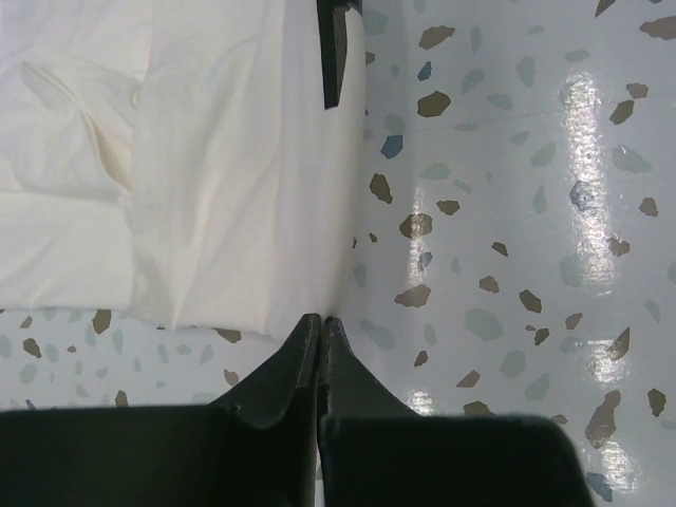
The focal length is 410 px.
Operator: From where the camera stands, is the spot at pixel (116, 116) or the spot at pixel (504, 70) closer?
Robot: Pretty sure it's the spot at pixel (504, 70).
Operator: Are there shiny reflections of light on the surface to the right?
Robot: Yes
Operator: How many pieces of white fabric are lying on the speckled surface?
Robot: One
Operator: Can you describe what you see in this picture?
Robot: A folded or bunched white cloth lies on a glossy pale surface speckled with brown, green and blue chips, with black gripper jaws at its lower edge and another dark, pointed object at its top edge.
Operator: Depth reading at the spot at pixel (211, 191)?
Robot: It's roughly 0.268 m from the lens.
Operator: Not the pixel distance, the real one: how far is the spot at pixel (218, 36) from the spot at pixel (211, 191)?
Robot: roughly 0.104 m
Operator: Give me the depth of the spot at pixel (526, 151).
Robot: I'd say 0.223 m.
